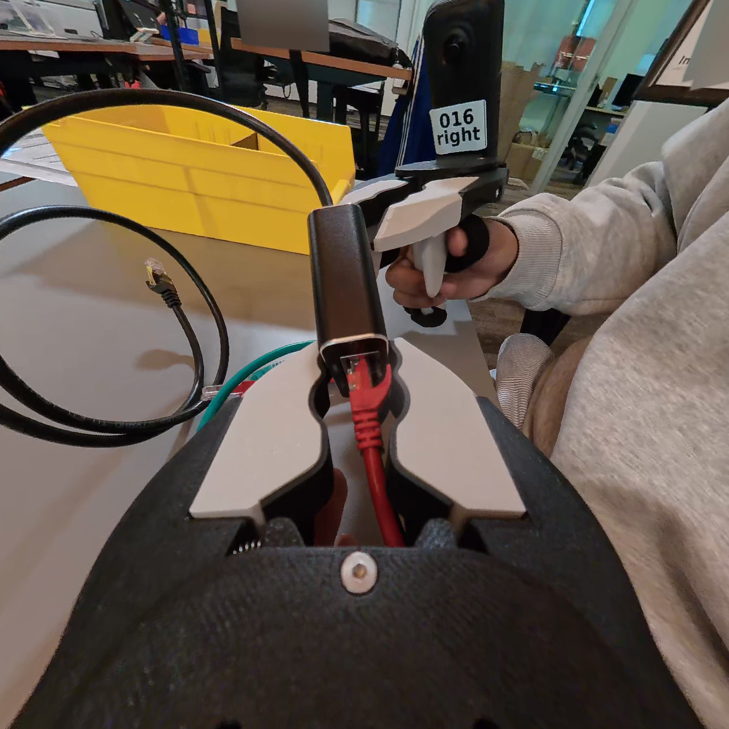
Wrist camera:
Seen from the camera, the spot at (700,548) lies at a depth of 15.4 cm.
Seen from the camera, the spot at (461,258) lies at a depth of 20.1 cm.
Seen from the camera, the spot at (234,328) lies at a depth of 26.4 cm.
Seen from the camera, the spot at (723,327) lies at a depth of 18.6 cm.
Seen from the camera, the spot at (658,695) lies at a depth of 4.1 cm.
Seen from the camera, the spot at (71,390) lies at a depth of 20.3 cm.
